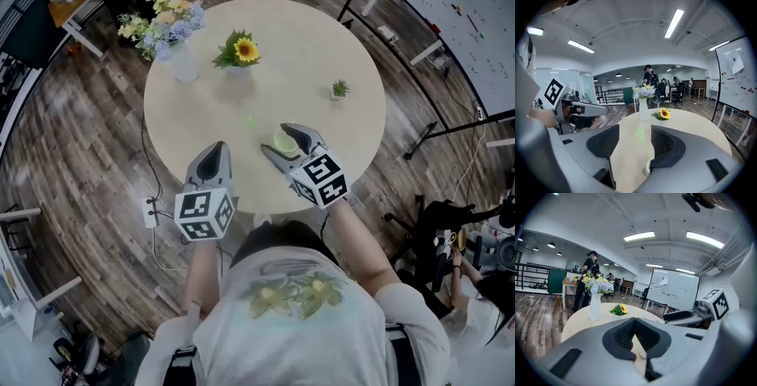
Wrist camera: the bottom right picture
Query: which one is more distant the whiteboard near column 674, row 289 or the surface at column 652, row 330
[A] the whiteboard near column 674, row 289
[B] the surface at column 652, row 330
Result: A
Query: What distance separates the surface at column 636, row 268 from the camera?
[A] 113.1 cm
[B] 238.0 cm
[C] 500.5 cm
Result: C
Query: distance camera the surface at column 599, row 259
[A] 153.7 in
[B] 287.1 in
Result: A
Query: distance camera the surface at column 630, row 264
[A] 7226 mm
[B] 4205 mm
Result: B
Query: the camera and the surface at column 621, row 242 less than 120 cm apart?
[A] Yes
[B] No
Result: B
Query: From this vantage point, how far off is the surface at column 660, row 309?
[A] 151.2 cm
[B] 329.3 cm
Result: B
